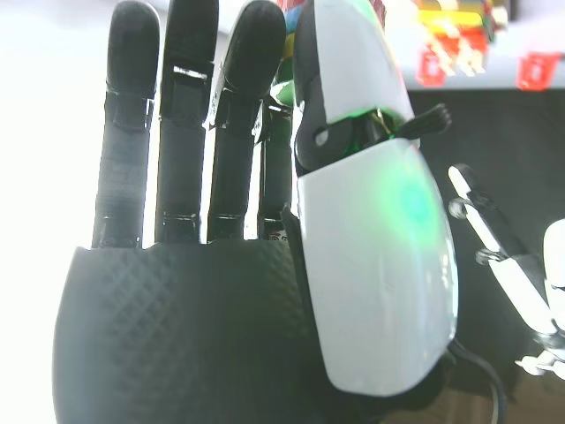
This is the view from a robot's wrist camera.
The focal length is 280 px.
distance from camera to the surface at x=478, y=196? Round it. Say it as you would aloud. ten inches
Camera distance of the surface at x=485, y=209? Round it. Say it as you would aloud. ten inches
Let me check the distance from the surface at x=485, y=209 to the surface at x=485, y=94. Round it. Say it as you would aloud. twenty inches
Tell me how far it is between the surface at x=460, y=94 and the surface at x=478, y=196. Round it. Say it as you would aloud. nineteen inches
How far is the surface at x=460, y=94 from where the picture was taken? Round it. Say it as you would aloud. twenty-four inches
From the camera, how far is the surface at x=485, y=94? Round it. Say it as you would aloud. twenty-four inches
